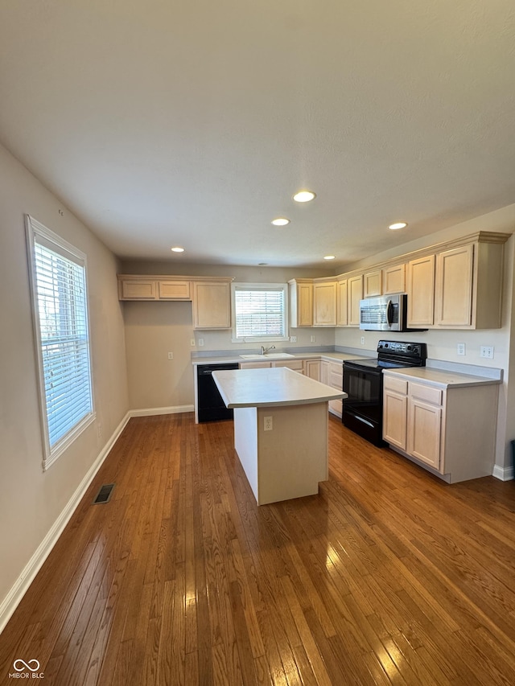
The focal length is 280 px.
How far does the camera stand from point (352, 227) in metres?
3.07

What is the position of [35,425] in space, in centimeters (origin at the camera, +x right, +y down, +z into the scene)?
(-145, 54, 183)

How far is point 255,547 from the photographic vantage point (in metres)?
1.89

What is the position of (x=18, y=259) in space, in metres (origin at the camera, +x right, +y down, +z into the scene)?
(-1.47, -0.52, 1.73)

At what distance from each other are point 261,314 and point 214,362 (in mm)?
1389

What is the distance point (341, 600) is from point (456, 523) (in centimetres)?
118

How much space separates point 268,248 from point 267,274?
1316 mm

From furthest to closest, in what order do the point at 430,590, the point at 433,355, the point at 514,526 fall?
the point at 433,355, the point at 514,526, the point at 430,590

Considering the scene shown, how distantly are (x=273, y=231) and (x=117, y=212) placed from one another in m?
1.58

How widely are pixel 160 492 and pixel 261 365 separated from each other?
248cm

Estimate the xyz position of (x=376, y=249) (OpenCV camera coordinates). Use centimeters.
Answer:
(172, -135, 408)

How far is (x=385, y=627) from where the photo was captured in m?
1.38

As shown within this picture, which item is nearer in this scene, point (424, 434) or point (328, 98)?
point (328, 98)

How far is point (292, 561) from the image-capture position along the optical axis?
178 centimetres

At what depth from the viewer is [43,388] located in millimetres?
1931

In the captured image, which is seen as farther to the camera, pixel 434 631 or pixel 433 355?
pixel 433 355

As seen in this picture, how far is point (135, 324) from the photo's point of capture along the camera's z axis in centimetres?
457

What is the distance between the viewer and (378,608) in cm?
147

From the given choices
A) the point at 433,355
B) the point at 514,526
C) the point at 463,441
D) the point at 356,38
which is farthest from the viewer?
the point at 433,355

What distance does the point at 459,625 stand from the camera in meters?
1.38

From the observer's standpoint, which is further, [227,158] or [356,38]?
[227,158]

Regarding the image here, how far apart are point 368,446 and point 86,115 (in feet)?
12.6

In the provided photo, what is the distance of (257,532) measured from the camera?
202 centimetres
